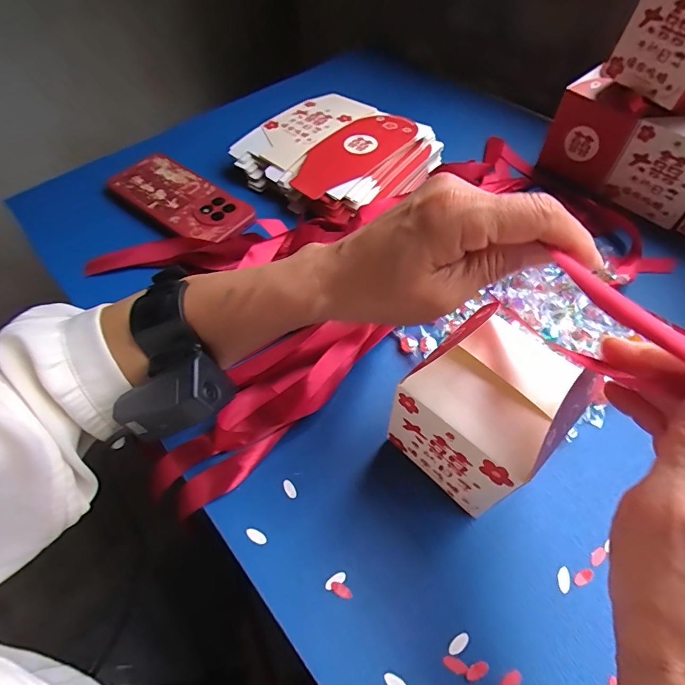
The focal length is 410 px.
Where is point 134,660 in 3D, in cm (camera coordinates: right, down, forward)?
(-21.8, 33.4, 42.8)

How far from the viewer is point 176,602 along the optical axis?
18.50 inches

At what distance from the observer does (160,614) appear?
45.7 cm

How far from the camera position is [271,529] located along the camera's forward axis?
0.855 feet

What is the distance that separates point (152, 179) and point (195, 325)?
0.973ft

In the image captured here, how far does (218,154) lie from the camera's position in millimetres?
598

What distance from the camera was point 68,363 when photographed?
0.784ft

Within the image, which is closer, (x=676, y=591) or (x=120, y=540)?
(x=676, y=591)

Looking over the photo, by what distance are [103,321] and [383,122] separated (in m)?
0.381

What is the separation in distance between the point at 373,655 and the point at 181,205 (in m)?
0.419

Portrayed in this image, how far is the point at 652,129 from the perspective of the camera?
1.271ft

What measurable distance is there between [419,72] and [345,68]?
0.138 metres

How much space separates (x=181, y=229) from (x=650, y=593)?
17.04 inches

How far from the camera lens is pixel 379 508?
0.897 feet

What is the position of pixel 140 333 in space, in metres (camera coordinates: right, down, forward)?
(-0.117, -0.005, 0.236)

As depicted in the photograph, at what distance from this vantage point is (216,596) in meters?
0.492

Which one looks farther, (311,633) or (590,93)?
(590,93)

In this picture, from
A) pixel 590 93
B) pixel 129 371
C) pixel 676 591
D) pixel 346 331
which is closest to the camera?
pixel 676 591

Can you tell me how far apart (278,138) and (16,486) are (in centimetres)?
40.3

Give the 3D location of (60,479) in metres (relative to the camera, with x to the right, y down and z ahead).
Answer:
(-0.167, 0.081, 0.242)

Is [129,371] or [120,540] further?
[120,540]

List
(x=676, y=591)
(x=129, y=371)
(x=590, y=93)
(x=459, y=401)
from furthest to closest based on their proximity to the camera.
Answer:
1. (x=590, y=93)
2. (x=129, y=371)
3. (x=459, y=401)
4. (x=676, y=591)

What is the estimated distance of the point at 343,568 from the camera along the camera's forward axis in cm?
25.0
